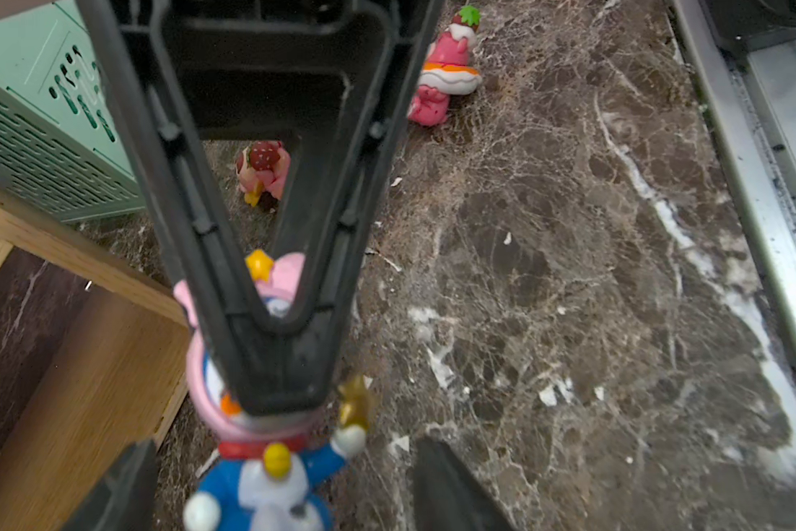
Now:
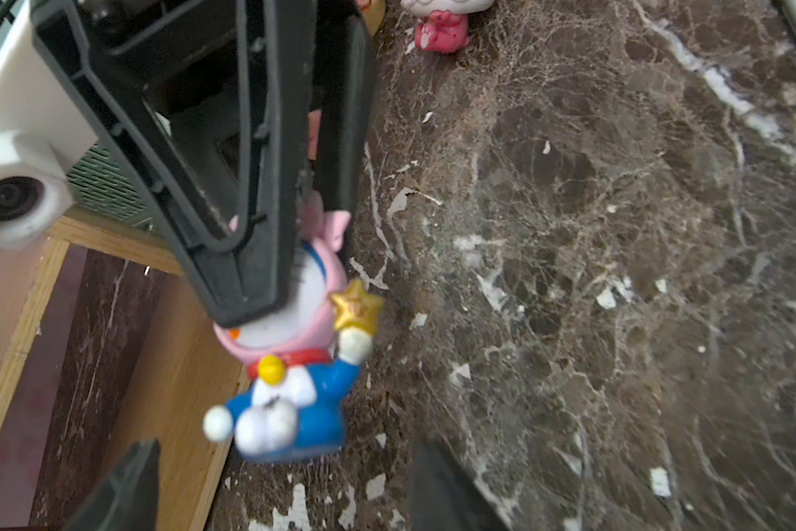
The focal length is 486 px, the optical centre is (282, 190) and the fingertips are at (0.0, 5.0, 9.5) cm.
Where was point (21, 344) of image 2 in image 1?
out of view
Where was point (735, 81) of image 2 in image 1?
[681, 217]
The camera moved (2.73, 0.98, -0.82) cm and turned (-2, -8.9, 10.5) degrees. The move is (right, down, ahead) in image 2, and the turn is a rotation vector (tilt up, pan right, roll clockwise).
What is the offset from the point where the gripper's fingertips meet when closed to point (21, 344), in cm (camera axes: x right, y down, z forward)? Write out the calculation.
In image 1: out of view, so can't triangulate
Depth ≈ 24.9 cm
Right of the camera ≈ -13.4 cm
Down from the camera ≈ 7.3 cm
Offset = (right, down, depth) − fingertips = (-13.4, 7.3, 24.9) − (0.0, 5.0, 9.5) = (-13.4, 2.3, 15.4) cm
Between the fingers? no
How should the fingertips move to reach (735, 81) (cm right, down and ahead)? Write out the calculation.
In image 1: (681, 217)
Lens distortion: small
Corrected for the turn = (681, 217) rotated by (2, 8.9, -10.5) degrees = (824, 110)
Parallax in x = 824 − 735 = 89 px
Pixels from centre = 824 − 282 = 542 px
Depth = (focal length × move right − pixels from centre × move ahead) ÷ parallax = (486 × 2.73 − 542 × (-0.82)) ÷ 89 = (1326.78 − (-444.44)) ÷ 89 = 1771.22 ÷ 89 = 19.9 cm
Right of the camera ≈ 18.6 cm
Down from the camera ≈ -4.2 cm
Offset = (right, down, depth) − fingertips = (18.6, -4.2, 19.9) − (0.0, 5.0, 9.5) = (18.6, -9.2, 10.4) cm
Between the fingers? no
